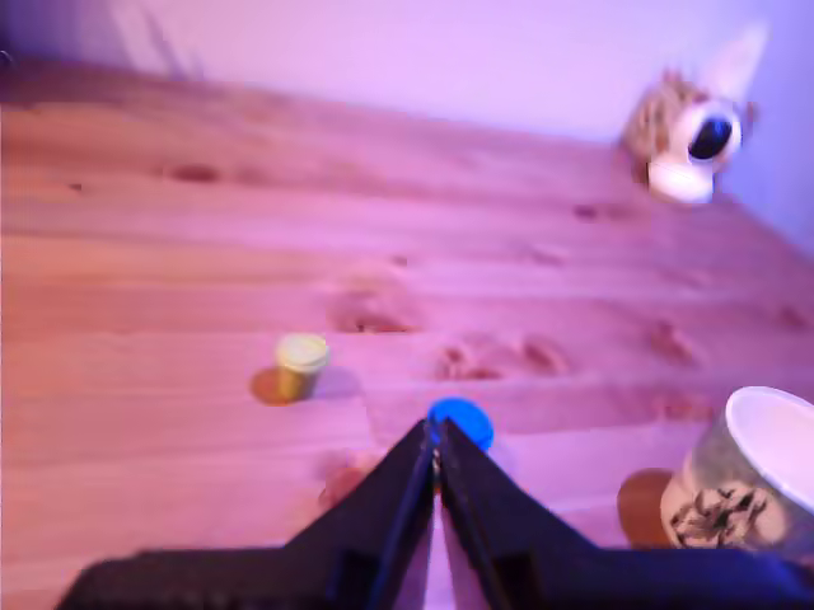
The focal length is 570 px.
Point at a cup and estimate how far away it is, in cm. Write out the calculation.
Pixel: (300, 352)
Edges: (302, 333), (302, 398)
Size in pixels = 398 − 333 = 65 px
Real size ≈ 3.9 cm
Distance from the camera = focal length × real size / size in pixels = 570 × 3.9 / 65 = 34.2 cm
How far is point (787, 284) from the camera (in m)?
0.640
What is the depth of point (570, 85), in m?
0.774
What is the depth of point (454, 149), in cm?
69.3
